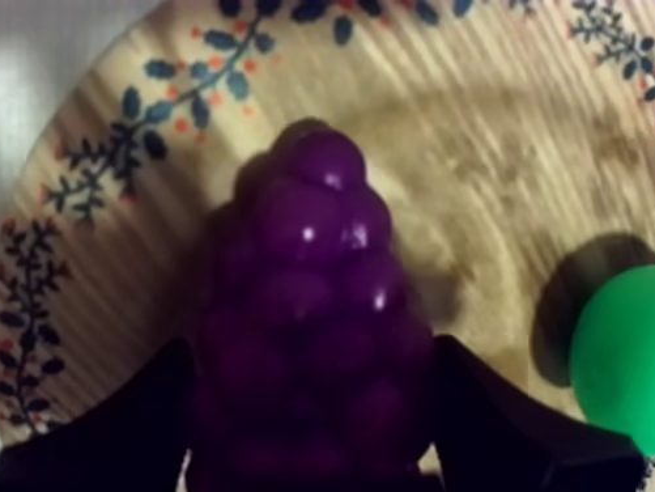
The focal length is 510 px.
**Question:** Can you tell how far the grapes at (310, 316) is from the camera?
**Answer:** The camera is 107 mm from the grapes at (310, 316).

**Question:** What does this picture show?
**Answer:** A bunch of shiny purple toy-like grapes sits between two dark gripper fingers over a round, wood-patterned surface with a leafy border, with a smooth green object at the right edge.

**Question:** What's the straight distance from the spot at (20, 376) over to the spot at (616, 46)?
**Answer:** Roughly 219 mm in a straight line.

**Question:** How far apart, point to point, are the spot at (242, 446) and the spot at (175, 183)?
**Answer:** ~69 mm

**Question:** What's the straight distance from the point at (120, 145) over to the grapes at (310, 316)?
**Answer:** Just about 65 mm.

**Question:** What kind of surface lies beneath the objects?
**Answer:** A round, wood-patterned surface with leaves and berries around its edge

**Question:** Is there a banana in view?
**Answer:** No, there isn't one.

